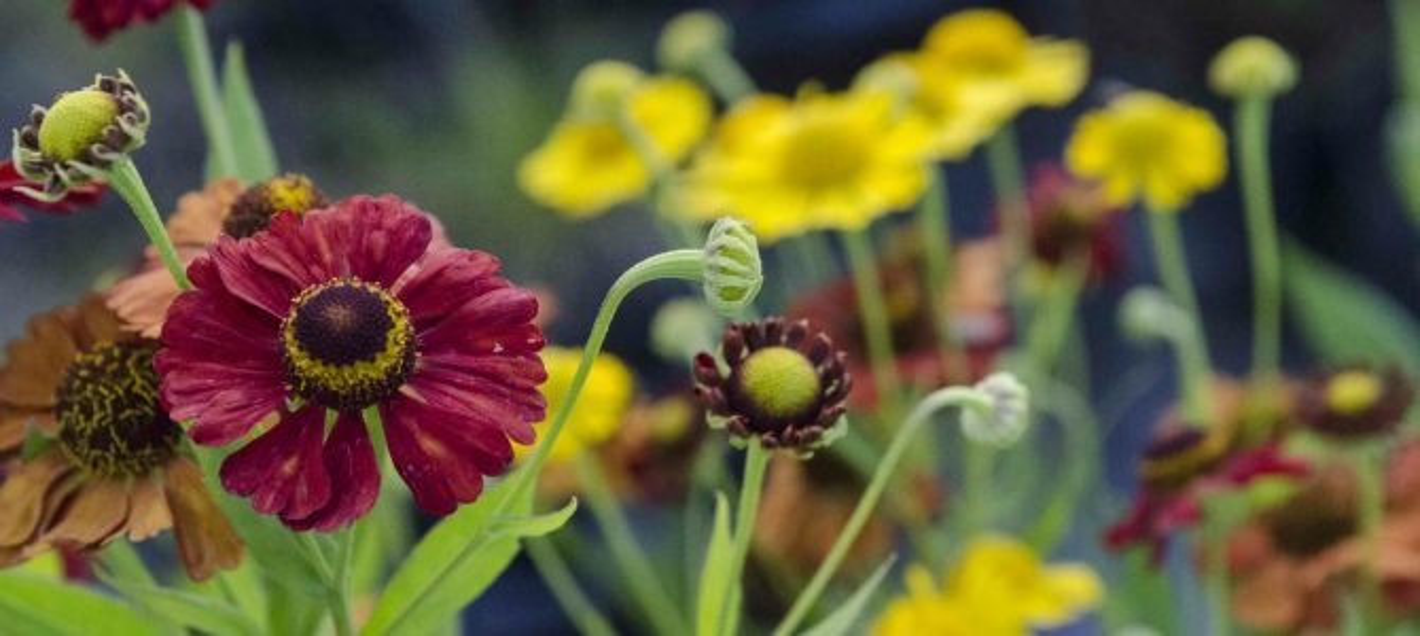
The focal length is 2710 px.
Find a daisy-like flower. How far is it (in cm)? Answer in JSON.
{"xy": [350, 359], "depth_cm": 35.9}
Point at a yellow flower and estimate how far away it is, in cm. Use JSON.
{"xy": [808, 164], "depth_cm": 57.5}
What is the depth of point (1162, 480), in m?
0.51
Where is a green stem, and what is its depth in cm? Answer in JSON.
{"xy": [1262, 238], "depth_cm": 55.3}
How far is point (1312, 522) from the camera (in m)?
0.53
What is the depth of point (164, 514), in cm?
38.0
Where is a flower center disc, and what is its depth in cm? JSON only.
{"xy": [346, 344], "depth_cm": 35.6}
